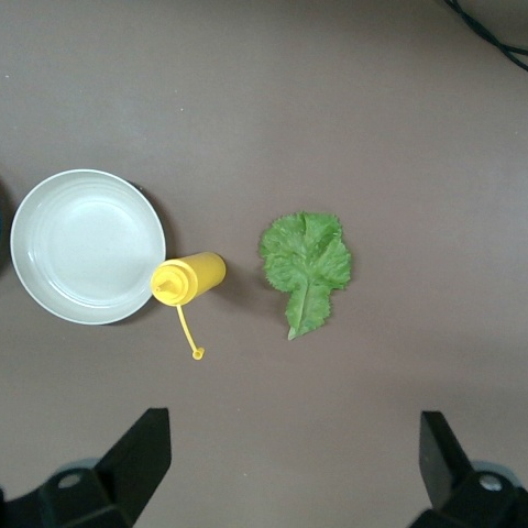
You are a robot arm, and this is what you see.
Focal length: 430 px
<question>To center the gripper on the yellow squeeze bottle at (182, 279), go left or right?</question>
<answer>Left</answer>
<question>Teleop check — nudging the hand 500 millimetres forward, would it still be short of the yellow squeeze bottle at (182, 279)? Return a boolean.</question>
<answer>False</answer>
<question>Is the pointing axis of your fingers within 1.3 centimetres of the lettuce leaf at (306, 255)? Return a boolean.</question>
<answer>False</answer>
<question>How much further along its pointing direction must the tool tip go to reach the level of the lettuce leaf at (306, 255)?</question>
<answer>~15.6 inches</answer>
